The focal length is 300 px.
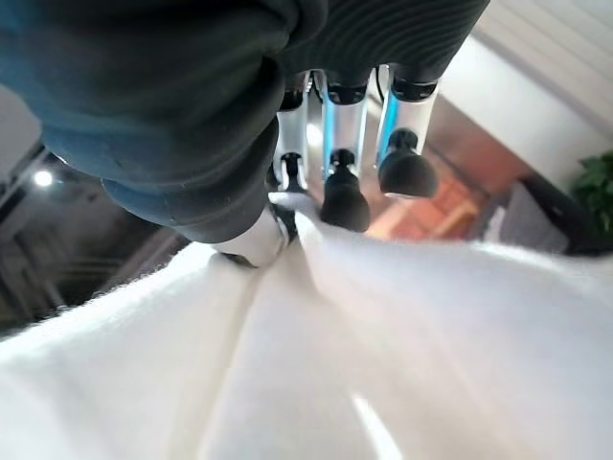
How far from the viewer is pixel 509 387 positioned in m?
0.072

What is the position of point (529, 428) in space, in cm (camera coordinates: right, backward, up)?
(5.3, -6.8, -4.2)

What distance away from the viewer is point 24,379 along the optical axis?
7.6 cm

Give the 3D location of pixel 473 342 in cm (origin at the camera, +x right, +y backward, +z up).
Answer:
(4.6, -7.8, -2.5)

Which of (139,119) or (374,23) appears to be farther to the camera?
(374,23)

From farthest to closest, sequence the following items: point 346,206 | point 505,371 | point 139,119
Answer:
point 346,206 > point 505,371 > point 139,119

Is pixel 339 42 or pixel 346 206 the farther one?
pixel 346 206

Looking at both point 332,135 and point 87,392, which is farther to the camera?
point 332,135

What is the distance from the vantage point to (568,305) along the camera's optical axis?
74mm

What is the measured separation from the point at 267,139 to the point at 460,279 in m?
0.064

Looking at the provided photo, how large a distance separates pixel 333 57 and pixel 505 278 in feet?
0.257

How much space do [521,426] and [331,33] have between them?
4.17 inches

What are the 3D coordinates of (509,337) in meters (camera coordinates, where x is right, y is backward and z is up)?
(0.053, -0.075, -0.023)

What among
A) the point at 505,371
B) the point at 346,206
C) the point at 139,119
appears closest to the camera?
the point at 139,119

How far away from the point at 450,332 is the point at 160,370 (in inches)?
3.13

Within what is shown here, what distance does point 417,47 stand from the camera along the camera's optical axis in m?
0.085

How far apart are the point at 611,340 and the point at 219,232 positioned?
0.316ft

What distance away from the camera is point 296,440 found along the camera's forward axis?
0.076m

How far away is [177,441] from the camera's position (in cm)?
7.8

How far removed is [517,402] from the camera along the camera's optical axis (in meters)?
0.070

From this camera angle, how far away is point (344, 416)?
80 mm

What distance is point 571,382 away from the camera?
0.066m
